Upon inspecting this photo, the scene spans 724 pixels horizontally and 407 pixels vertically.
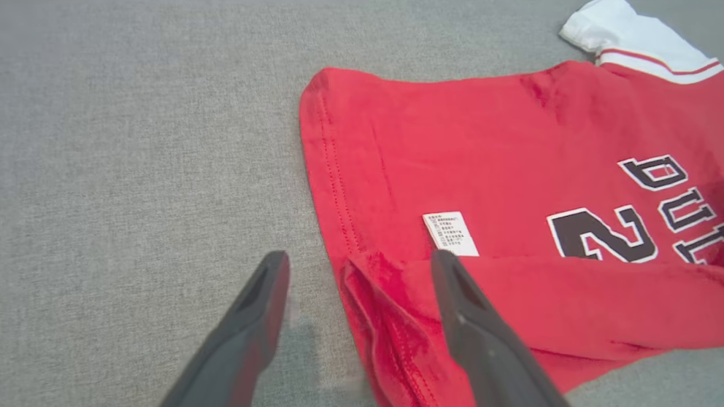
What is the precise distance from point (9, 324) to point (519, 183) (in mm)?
288

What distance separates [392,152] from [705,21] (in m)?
0.438

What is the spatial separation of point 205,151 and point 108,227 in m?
0.064

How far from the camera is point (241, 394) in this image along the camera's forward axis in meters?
0.072

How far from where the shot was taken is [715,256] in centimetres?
24.7

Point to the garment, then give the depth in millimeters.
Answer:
(521, 139), 247 millimeters

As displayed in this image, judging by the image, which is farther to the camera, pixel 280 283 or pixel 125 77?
pixel 125 77

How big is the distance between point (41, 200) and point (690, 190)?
0.428 m

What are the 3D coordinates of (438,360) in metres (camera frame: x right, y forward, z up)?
(0.035, 0.165, -0.073)

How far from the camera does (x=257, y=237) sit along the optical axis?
0.196 meters

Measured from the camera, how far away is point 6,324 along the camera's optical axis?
166 millimetres

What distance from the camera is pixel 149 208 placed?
0.636ft

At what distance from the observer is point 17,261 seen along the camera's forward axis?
0.176 meters

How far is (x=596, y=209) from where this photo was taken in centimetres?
23.9

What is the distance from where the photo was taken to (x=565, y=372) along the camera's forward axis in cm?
19.3

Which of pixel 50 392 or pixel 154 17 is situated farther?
pixel 154 17

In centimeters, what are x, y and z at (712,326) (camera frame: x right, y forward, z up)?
(22.0, 21.3, -7.7)
